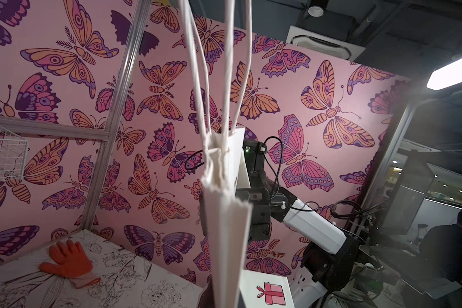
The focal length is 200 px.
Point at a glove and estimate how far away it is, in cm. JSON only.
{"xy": [73, 266], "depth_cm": 64.8}
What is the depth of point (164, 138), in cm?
79.4
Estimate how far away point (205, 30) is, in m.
0.73
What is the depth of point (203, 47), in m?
0.74
